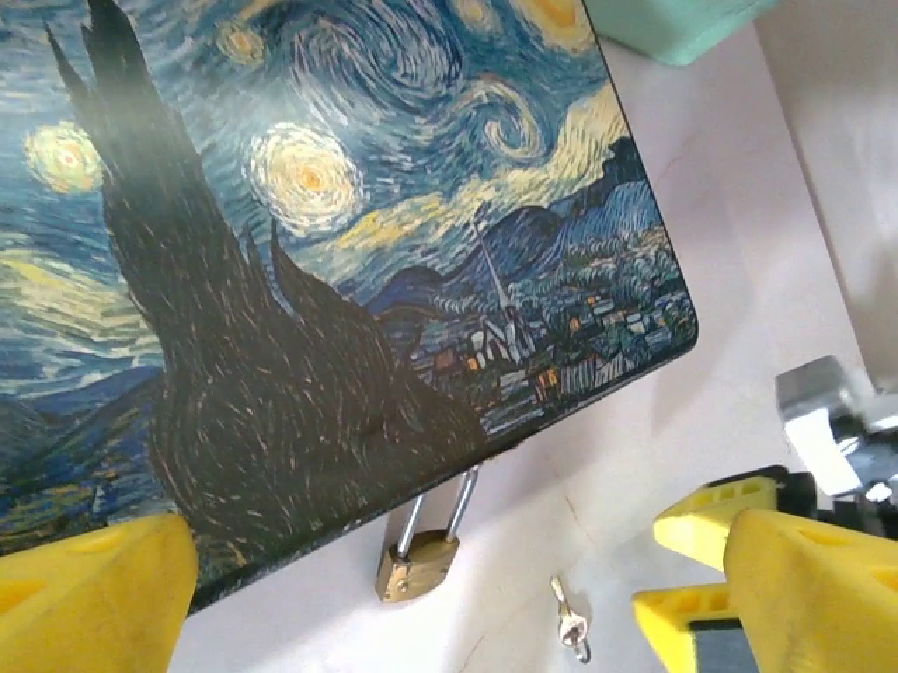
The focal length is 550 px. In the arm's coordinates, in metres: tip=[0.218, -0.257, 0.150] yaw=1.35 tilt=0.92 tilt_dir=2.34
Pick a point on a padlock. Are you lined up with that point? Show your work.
Padlock: at (417, 565)
Going straight down, the gripper lands at: (339, 528)
Gap right in the image ≈ 0.059 m
Gap up in the image ≈ -0.019 m
Image right, in the arm's axes = (cos(yaw), sin(yaw)) = (cos(1.35), sin(1.35)) = (0.219, 0.976)
Image up, in the arm's axes = (-sin(yaw), cos(yaw)) = (-0.976, 0.219)
Move = gap right × image right + gap up × image up = 0.059 × (0.219, 0.976) + (-0.019) × (-0.976, 0.219) = (0.031, 0.053) m
Goal = tip + move = (0.218, -0.257) + (0.031, 0.053) = (0.249, -0.204) m
Length of the move = √(0.031² + 0.053²) = 0.061 m
Lined up (within 0.02 m)? 0.061 ≥ 0.02, so no
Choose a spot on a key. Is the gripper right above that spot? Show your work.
Key: at (568, 626)
Going straight down, the gripper lands at: (339, 528)
Gap right in the image ≈ 0.160 m
Gap up in the image ≈ -0.056 m
Image right, in the arm's axes = (cos(yaw), sin(yaw)) = (cos(1.35), sin(1.35)) = (0.219, 0.976)
Image up, in the arm's axes = (-sin(yaw), cos(yaw)) = (-0.976, 0.219)
Move = gap right × image right + gap up × image up = 0.160 × (0.219, 0.976) + (-0.056) × (-0.976, 0.219) = (0.090, 0.144) m
Goal = tip + move = (0.218, -0.257) + (0.090, 0.144) = (0.308, -0.113) m
Length of the move = √(0.090² + 0.144²) = 0.170 m
Lined up (within 0.02 m)? 0.170 ≥ 0.02, so no
